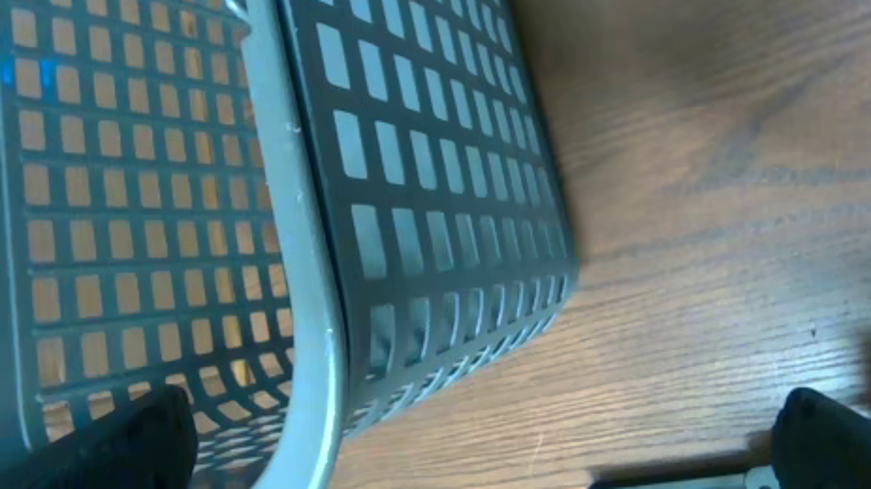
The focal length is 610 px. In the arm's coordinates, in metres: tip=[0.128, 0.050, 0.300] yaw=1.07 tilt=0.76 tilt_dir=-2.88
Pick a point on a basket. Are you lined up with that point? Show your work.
Basket: pixel (258, 226)
Going straight down, the gripper lands at: (768, 297)
Gap right in the image ≈ -0.313 m
Gap up in the image ≈ 0.040 m
Image right, in the arm's axes = (cos(yaw), sin(yaw)) = (cos(1.07), sin(1.07)) = (0.480, 0.877)
Image up, in the arm's axes = (-sin(yaw), cos(yaw)) = (-0.877, 0.480)
Move = gap right * image right + gap up * image up = -0.313 * (0.480, 0.877) + 0.040 * (-0.877, 0.480) = (-0.185, -0.255) m
Target = tip + move = (0.128, 0.050) + (-0.185, -0.255) = (-0.057, -0.205) m
Length of the move = sqrt((-0.185)^2 + (-0.255)^2) = 0.315 m
Lined up (within 0.02 m)? 0.315 >= 0.02, so no
